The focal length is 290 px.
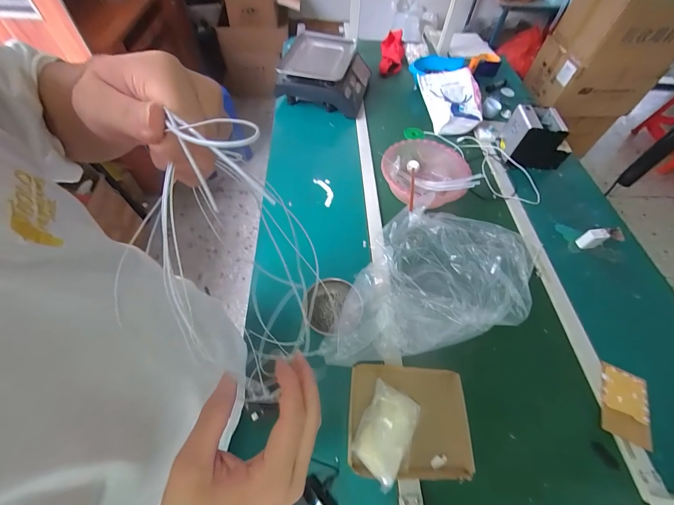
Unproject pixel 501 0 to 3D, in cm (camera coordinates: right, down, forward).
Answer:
(110.3, -169.5, 195.3)

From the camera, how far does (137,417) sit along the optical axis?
23.1 cm

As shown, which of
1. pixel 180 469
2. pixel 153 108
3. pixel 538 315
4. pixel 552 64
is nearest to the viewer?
pixel 153 108

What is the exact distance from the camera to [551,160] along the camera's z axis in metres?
0.98

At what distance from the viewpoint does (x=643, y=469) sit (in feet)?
1.79

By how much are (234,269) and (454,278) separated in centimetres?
125.5

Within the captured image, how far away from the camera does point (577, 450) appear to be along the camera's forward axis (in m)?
0.57

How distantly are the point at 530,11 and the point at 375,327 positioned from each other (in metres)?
2.59

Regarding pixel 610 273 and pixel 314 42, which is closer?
pixel 610 273

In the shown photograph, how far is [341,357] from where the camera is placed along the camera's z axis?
0.52 metres

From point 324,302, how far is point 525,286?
508mm

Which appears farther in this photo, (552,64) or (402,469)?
(552,64)

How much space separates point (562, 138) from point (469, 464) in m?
0.94

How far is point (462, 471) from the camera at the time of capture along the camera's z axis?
20.17 inches

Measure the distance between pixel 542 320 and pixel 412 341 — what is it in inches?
14.32

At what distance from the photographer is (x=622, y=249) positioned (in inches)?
32.87

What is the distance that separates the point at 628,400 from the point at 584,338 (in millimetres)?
133

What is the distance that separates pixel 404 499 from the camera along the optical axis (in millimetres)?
500

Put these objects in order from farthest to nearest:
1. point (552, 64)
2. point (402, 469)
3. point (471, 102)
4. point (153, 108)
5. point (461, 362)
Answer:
point (552, 64) > point (471, 102) > point (461, 362) > point (402, 469) > point (153, 108)

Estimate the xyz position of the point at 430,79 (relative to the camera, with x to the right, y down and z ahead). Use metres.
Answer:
(0.363, -0.677, 1.134)

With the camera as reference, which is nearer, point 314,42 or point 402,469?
point 402,469

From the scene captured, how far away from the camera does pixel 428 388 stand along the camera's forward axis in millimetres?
597

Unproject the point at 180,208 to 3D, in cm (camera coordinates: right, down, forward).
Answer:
(-100.6, -28.4, 187.1)
